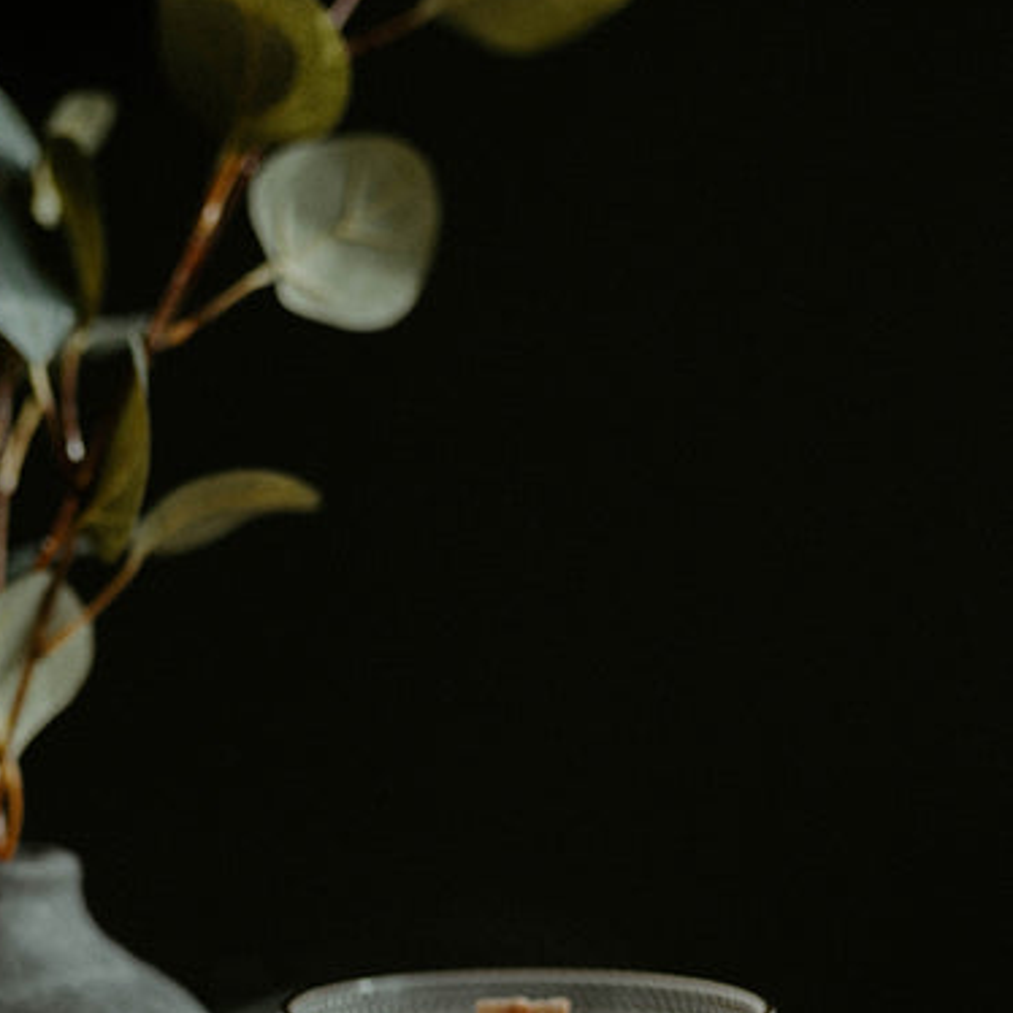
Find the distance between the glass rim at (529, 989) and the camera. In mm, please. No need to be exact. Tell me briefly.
Somewhere near 623 millimetres.
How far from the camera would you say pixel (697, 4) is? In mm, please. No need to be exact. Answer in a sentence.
It's about 759 millimetres away.
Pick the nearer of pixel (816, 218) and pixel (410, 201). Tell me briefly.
Pixel (410, 201), I think.
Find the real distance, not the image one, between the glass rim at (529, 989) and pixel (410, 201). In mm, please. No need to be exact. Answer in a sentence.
They're about 171 millimetres apart.
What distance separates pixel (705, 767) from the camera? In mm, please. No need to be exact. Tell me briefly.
About 777 millimetres from the camera.
